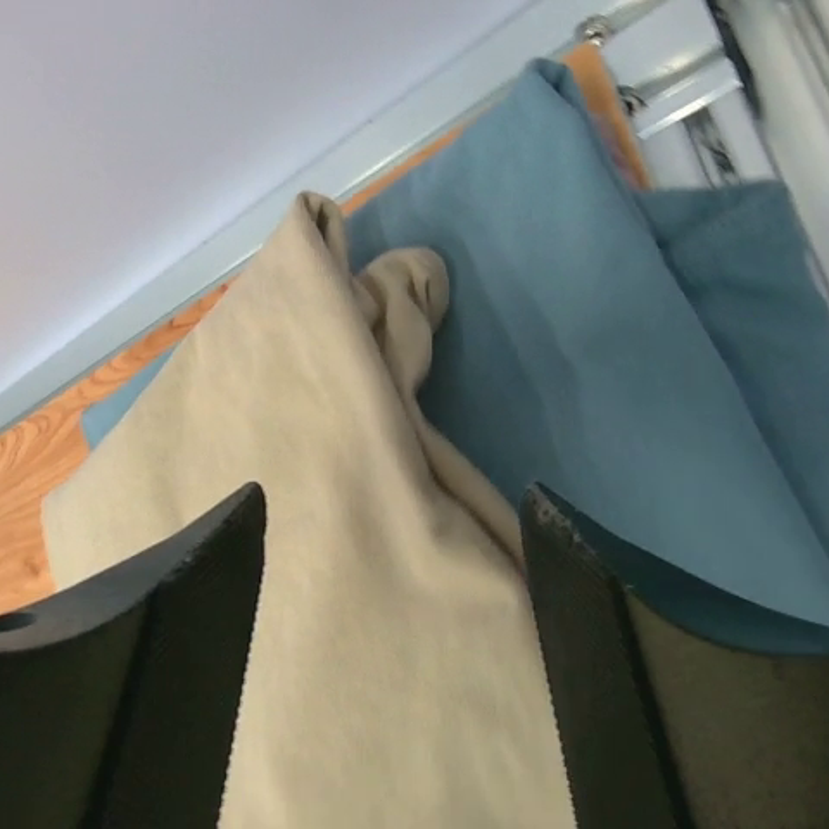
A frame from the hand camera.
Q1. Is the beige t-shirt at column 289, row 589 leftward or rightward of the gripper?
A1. left

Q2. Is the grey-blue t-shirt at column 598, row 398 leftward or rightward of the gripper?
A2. right

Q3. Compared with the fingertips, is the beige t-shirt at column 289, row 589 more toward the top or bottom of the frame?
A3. bottom

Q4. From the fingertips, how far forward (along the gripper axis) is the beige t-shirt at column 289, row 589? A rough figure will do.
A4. about 12 mm

